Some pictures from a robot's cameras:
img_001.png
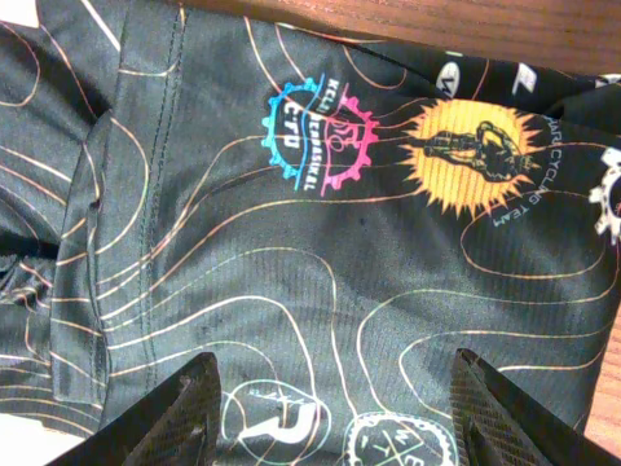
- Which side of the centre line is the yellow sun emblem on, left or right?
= right
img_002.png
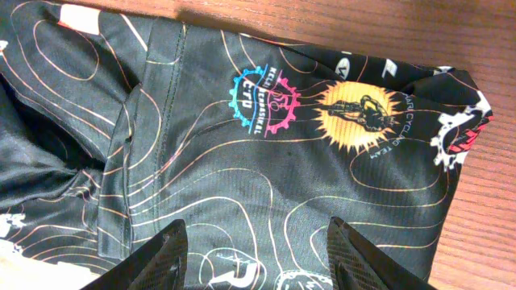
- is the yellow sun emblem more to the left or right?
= right
